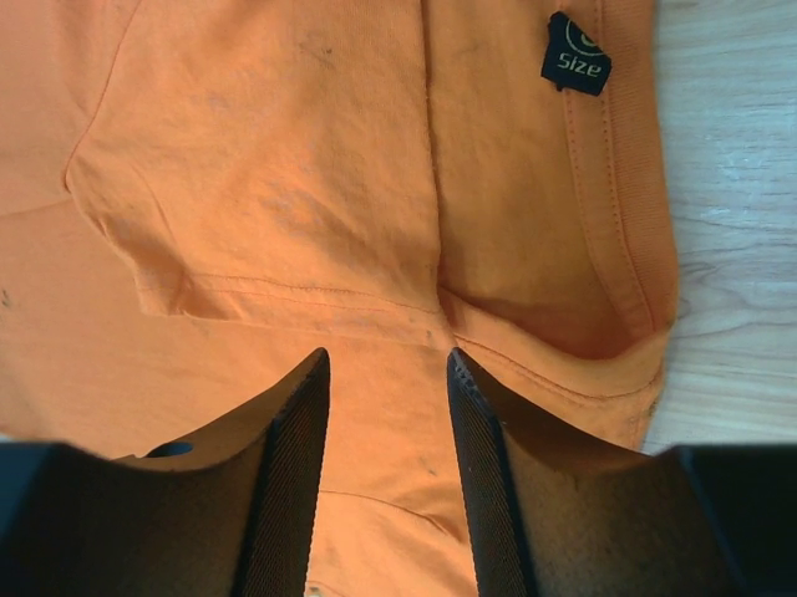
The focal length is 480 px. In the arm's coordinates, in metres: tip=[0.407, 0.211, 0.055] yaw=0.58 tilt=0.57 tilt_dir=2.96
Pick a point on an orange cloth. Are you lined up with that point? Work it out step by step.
Orange cloth: pixel (361, 179)
Going straight down, the gripper lands at: (423, 320)
Offset right in the image: about -0.026 m
Offset up in the image: about 0.046 m
Image right, in the arm's axes = (cos(yaw), sin(yaw)) = (cos(0.58), sin(0.58)) = (0.836, 0.548)
Image up, in the arm's axes = (-sin(yaw), cos(yaw)) = (-0.548, 0.836)
Move = offset right * image right + offset up * image up = -0.026 * (0.836, 0.548) + 0.046 * (-0.548, 0.836) = (-0.047, 0.024) m
Target = tip + move = (0.407, 0.211) + (-0.047, 0.024) = (0.360, 0.235) m
Distance to move = sqrt((-0.047)^2 + 0.024^2) = 0.053 m
Lined up (within 0.02 m)? 0.053 >= 0.02, so no
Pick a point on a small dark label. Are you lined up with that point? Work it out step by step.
Small dark label: pixel (577, 65)
Going straight down, the gripper lands at: (423, 320)
Offset right in the image: about 0.040 m
Offset up in the image: about 0.083 m
Image right, in the arm's axes = (cos(yaw), sin(yaw)) = (cos(0.58), sin(0.58)) = (0.836, 0.548)
Image up, in the arm's axes = (-sin(yaw), cos(yaw)) = (-0.548, 0.836)
Move = offset right * image right + offset up * image up = 0.040 * (0.836, 0.548) + 0.083 * (-0.548, 0.836) = (-0.012, 0.091) m
Target = tip + move = (0.407, 0.211) + (-0.012, 0.091) = (0.395, 0.302) m
Distance to move = sqrt((-0.012)^2 + 0.091^2) = 0.092 m
Lined up (within 0.02 m)? 0.092 >= 0.02, so no
